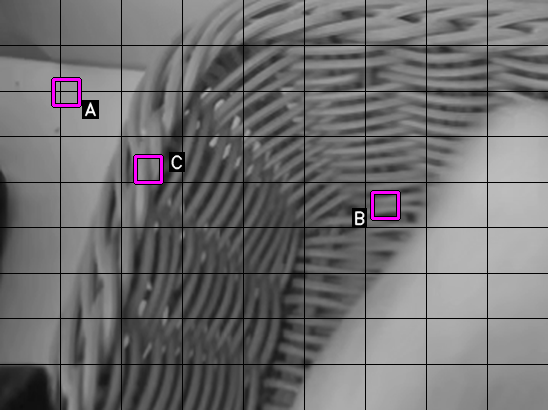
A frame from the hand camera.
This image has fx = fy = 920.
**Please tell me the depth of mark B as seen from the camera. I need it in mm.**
334 mm

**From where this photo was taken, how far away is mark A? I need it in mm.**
407 mm

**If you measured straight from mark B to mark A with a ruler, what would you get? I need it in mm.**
157 mm

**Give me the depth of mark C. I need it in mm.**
281 mm

